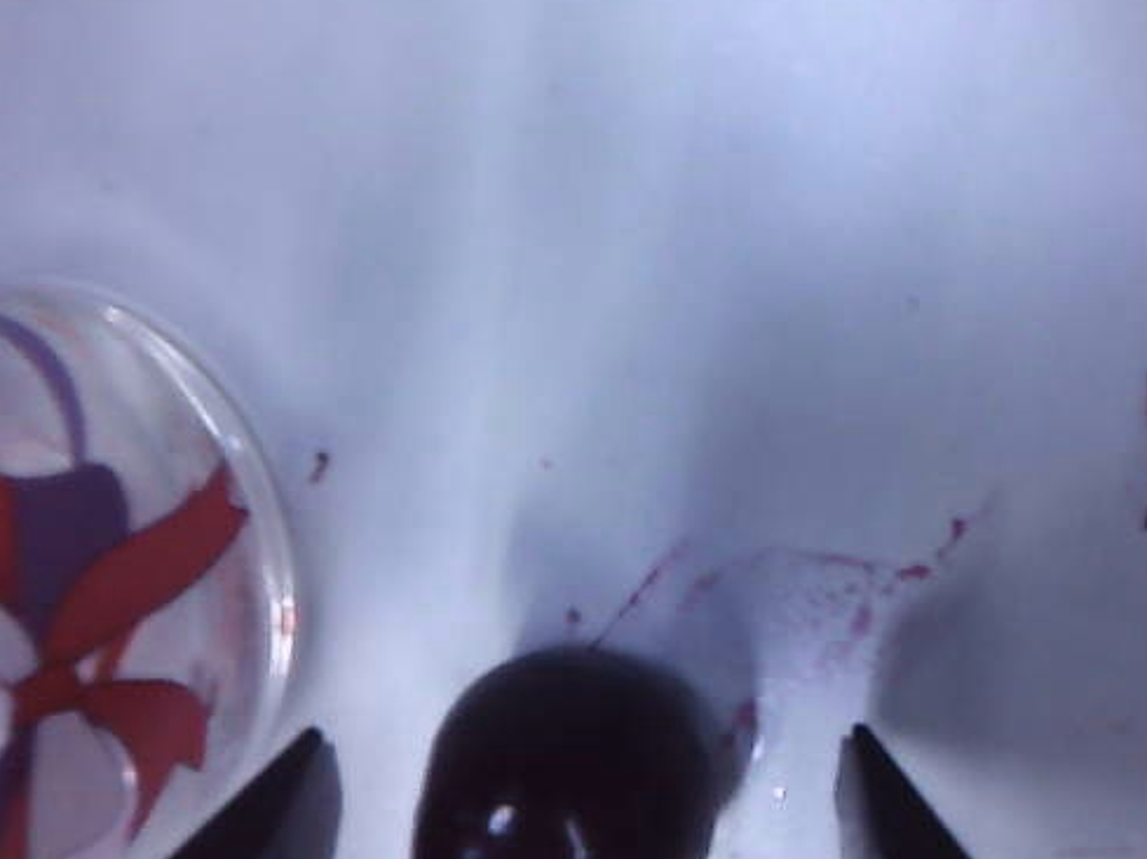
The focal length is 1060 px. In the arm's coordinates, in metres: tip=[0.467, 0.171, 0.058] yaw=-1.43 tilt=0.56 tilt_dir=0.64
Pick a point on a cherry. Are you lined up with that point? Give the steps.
Cherry: at (564, 787)
Spot straight below the gripper: (632, 685)
Error right in the picture ~ -0.004 m
Error up in the picture ~ -0.007 m
Picture right, in the arm's axes = (cos(yaw), sin(yaw)) = (cos(-1.43), sin(-1.43)) = (0.140, -0.990)
Picture up, in the arm's axes = (-sin(yaw), cos(yaw)) = (0.990, 0.140)
Move = error right * picture right + error up * picture up = -0.004 * (0.140, -0.990) + (-0.007) * (0.990, 0.140) = (-0.007, 0.003) m
Target = tip + move = (0.467, 0.171) + (-0.007, 0.003) = (0.460, 0.174) m
Length of the move = sqrt((-0.007)**2 + 0.003**2) = 0.008 m
Lined up (within 0.02 m)? 0.008 < 0.02, so yes
